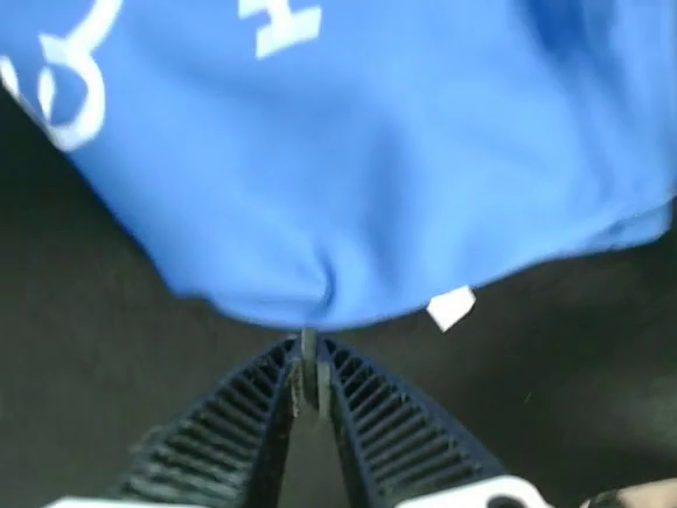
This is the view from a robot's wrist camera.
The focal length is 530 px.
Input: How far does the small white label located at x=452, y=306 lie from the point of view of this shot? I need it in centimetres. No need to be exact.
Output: 19 centimetres
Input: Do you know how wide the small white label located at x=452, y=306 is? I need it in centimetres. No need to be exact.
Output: 1 centimetre
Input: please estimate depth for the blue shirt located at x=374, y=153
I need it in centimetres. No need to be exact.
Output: 17 centimetres
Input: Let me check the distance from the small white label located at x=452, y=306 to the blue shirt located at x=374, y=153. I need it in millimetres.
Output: 61 millimetres
